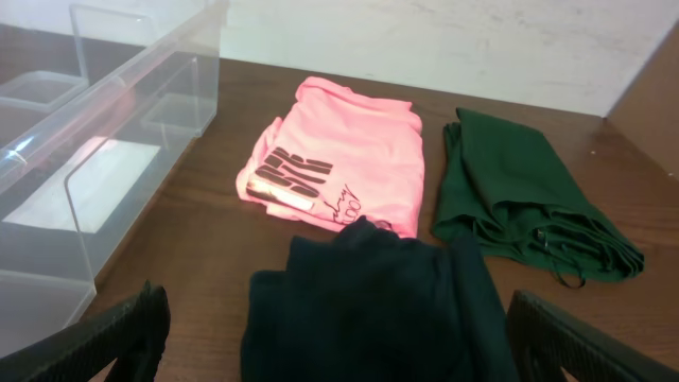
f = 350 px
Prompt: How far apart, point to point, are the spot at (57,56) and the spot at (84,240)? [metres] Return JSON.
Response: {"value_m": 0.42}

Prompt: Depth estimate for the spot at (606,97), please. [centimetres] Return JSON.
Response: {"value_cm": 62}

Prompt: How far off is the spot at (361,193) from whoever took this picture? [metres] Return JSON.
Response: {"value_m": 0.33}

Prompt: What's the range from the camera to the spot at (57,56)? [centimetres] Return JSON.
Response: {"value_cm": 49}

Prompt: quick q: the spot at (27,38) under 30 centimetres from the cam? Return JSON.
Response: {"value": false}

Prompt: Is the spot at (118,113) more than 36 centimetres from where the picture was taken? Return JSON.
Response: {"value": false}

